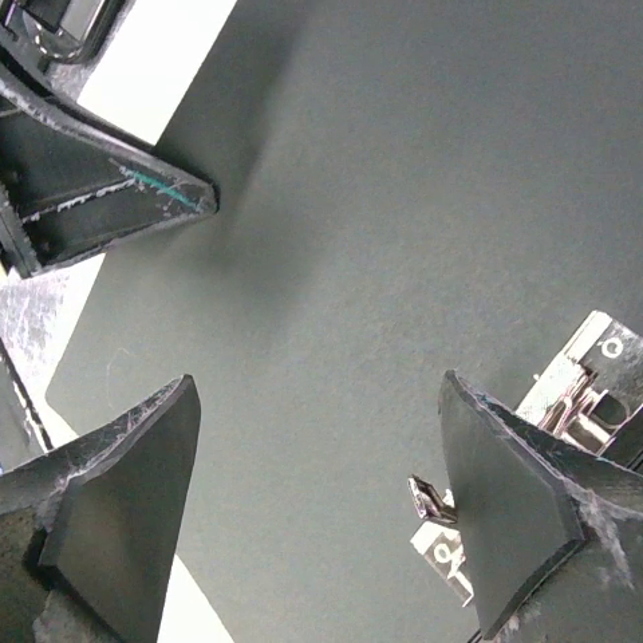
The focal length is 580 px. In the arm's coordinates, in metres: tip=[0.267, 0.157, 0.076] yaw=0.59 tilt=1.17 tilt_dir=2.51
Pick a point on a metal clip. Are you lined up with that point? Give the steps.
Metal clip: at (608, 371)
Going straight down, the gripper lands at: (439, 395)
Offset right in the image ≈ 0.055 m
Offset up in the image ≈ 0.005 m
Image right, in the arm's axes = (cos(yaw), sin(yaw)) = (cos(0.59), sin(0.59)) = (0.831, 0.556)
Image up, in the arm's axes = (-sin(yaw), cos(yaw)) = (-0.556, 0.831)
Move = offset right × image right + offset up × image up = 0.055 × (0.831, 0.556) + 0.005 × (-0.556, 0.831) = (0.043, 0.035) m
Target = tip + move = (0.267, 0.157) + (0.043, 0.035) = (0.310, 0.192) m
Length of the move = √(0.043² + 0.035²) = 0.055 m
Lined up (within 0.02 m)? 0.055 ≥ 0.02, so no
